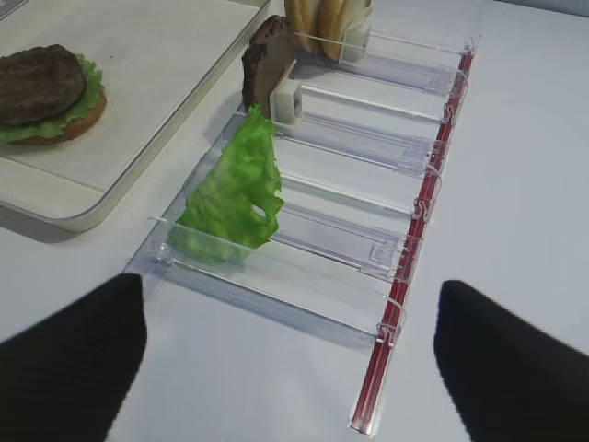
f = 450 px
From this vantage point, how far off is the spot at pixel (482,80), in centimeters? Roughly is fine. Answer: about 45 centimeters
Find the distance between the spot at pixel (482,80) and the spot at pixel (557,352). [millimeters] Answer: about 424 millimeters
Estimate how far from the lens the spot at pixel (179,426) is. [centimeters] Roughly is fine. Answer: about 26 centimeters
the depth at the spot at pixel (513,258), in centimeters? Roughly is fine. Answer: about 33 centimeters
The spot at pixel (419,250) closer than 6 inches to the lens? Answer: no
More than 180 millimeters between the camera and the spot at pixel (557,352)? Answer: no
